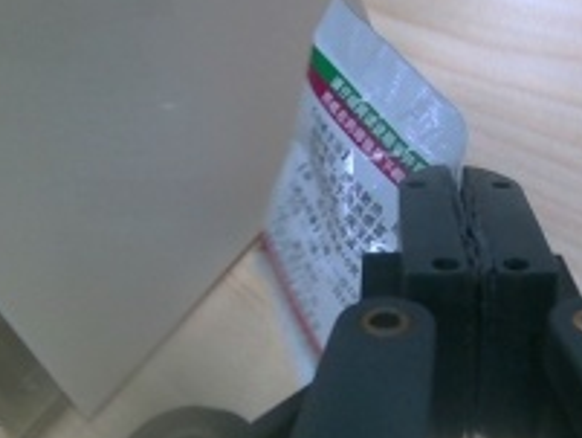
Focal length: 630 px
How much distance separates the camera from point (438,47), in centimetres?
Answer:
20.4 centimetres
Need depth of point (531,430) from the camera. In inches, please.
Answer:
3.1 inches
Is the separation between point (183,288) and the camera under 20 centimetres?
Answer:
Yes
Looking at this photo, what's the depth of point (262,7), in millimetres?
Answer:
151 millimetres
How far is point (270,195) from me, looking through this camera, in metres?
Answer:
0.180 metres
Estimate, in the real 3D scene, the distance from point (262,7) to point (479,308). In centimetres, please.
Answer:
9.9 centimetres
